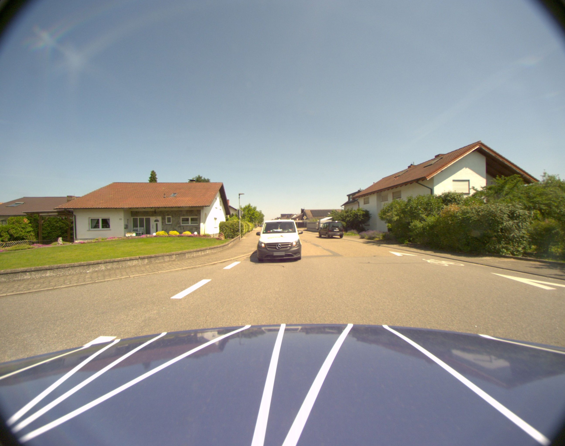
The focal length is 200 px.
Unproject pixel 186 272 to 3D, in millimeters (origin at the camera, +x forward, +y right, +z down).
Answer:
(7412, -3637, 1767)

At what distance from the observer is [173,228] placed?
74.1ft

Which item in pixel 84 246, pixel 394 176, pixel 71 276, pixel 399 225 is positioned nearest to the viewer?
pixel 71 276

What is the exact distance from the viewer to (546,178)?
1613 centimetres

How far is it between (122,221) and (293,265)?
21.6 m

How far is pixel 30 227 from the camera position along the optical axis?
19639 millimetres

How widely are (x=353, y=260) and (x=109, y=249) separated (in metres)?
15.9

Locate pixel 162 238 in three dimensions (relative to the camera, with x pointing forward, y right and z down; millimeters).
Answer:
(19128, -11701, 1287)

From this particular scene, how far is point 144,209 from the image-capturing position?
2036cm

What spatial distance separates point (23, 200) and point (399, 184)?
55.7 metres

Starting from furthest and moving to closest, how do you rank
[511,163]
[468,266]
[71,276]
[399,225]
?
[511,163], [399,225], [468,266], [71,276]

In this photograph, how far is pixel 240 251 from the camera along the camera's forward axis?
13.0 meters

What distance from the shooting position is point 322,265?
7905mm

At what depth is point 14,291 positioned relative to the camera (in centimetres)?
541

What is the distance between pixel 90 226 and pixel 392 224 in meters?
28.8

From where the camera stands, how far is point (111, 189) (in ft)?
81.0

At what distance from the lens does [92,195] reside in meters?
22.9

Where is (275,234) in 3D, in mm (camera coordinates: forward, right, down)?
(9049, -382, 405)

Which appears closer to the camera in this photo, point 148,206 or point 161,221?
point 148,206

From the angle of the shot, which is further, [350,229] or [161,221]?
[350,229]

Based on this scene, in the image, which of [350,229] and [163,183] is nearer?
[350,229]

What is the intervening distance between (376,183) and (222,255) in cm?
2800

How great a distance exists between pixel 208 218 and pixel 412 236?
20.3 m
